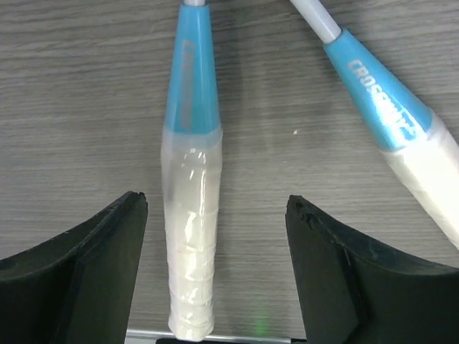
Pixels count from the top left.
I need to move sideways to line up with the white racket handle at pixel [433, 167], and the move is 85 millimetres right.
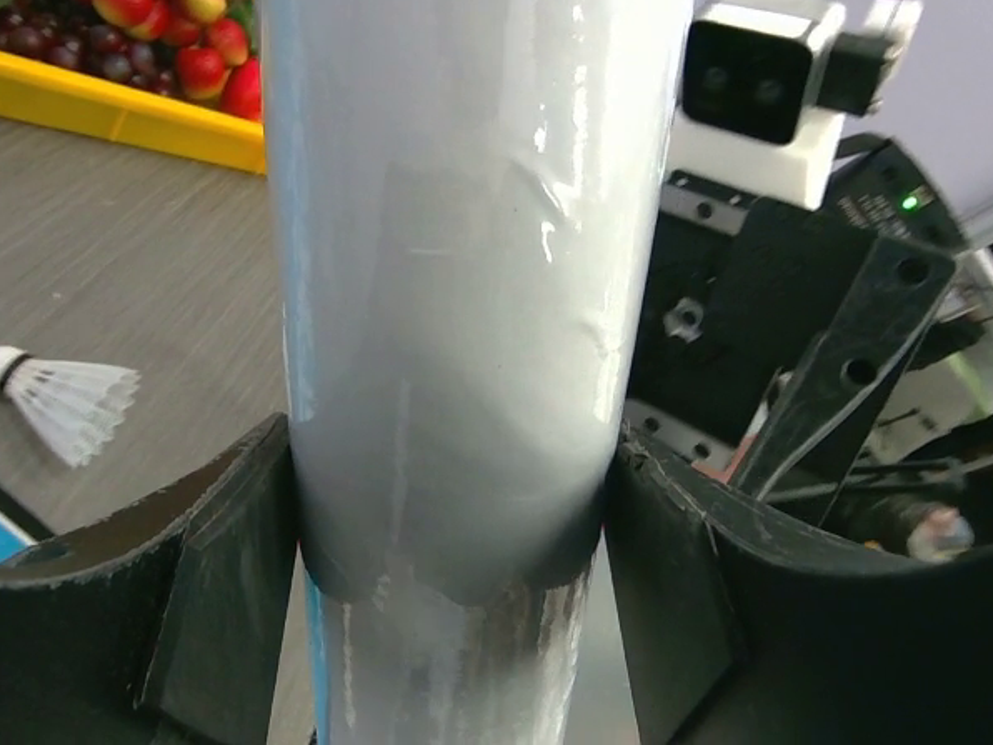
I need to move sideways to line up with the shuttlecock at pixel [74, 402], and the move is 212 millimetres left.
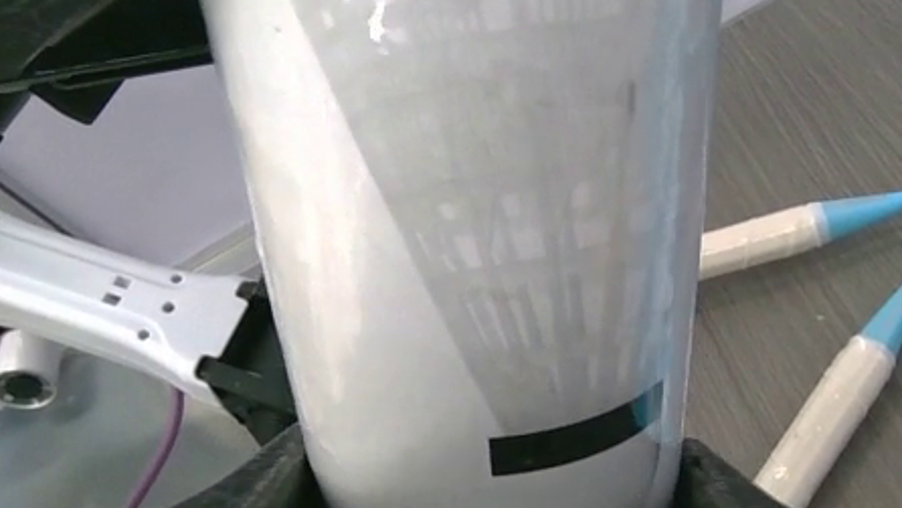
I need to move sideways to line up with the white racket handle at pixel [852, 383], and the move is 162 millimetres right.
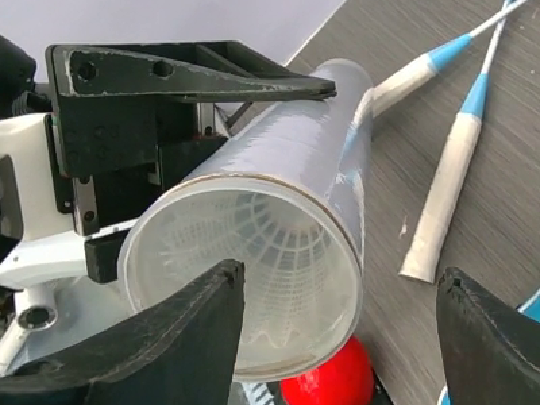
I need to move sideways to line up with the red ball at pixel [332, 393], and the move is 9 millimetres left.
